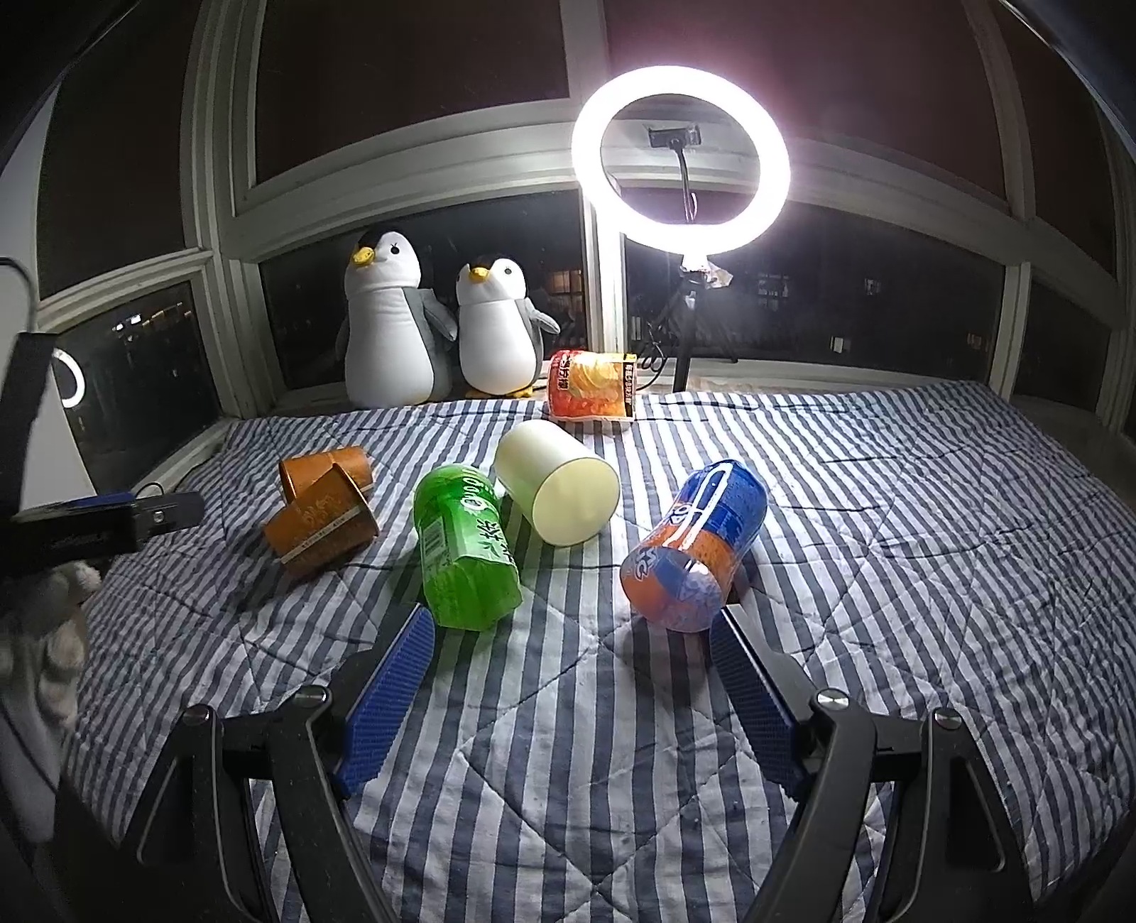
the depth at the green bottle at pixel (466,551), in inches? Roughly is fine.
10

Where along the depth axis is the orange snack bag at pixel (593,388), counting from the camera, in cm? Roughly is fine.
48

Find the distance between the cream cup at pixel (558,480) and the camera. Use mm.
310

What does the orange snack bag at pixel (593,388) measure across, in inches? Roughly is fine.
4

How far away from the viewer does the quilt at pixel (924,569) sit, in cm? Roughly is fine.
27

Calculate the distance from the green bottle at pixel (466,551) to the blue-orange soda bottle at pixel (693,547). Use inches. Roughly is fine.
5

